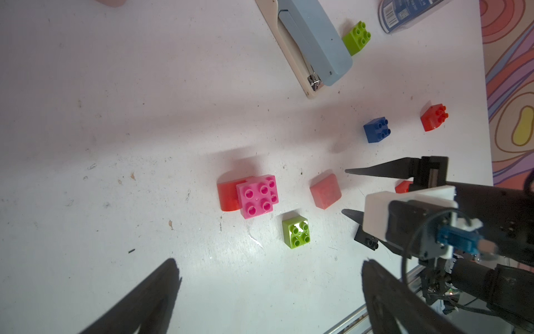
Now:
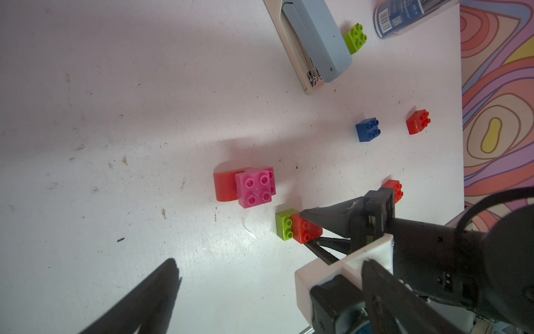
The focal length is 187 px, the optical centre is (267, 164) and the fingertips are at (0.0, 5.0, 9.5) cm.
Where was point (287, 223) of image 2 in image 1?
[294, 231]
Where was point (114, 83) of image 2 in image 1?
[121, 104]
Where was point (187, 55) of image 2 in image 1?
[187, 71]
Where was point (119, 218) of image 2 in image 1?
[129, 230]
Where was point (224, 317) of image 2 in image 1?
[234, 325]
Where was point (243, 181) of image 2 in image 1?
[242, 192]
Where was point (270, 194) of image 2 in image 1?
[271, 203]
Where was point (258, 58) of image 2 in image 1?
[257, 67]
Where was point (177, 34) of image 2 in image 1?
[177, 52]
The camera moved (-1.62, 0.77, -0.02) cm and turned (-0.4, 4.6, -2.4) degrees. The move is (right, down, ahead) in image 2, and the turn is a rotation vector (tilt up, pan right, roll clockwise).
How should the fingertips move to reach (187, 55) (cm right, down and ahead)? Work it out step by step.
Same point in image 1: (187, 71)
Lens distortion: small
With the camera's turn undone = (187, 71) rotated by (0.4, -4.6, 2.4) degrees = (172, 62)
Parallax in x = 172 - 187 = -15 px
Pixels from centre = 172 - 267 = -95 px
Depth = (focal length * move right - pixels from centre * move ahead) / parallax = (187 * (-1.62) - (-95) * (-0.02)) / (-15) = (-302.94 - 1.9) / (-15) = -304.84 / (-15) = 20.3 cm
Right of the camera ~ -8.7 cm
Down from the camera ~ -11.1 cm
Offset = (right, down, depth) - fingertips = (-8.7, -11.1, 20.3) - (0.0, 5.0, 9.5) = (-8.7, -16.1, 10.8) cm
Between the fingers? no
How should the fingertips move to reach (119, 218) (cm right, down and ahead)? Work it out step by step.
Same point in image 1: (129, 230)
Lens distortion: small
With the camera's turn undone = (129, 230) rotated by (0.4, -4.6, 2.4) degrees = (102, 226)
Parallax in x = 102 - 119 = -17 px
Pixels from centre = 102 - 267 = -165 px
Depth = (focal length * move right - pixels from centre * move ahead) / parallax = (187 * (-1.62) - (-165) * (-0.02)) / (-17) = (-302.94 - 3.3) / (-17) = -306.24 / (-17) = 18.0 cm
Right of the camera ~ -14.3 cm
Down from the camera ~ 4.9 cm
Offset = (right, down, depth) - fingertips = (-14.3, 4.9, 18.0) - (0.0, 5.0, 9.5) = (-14.3, -0.1, 8.5) cm
Between the fingers? no
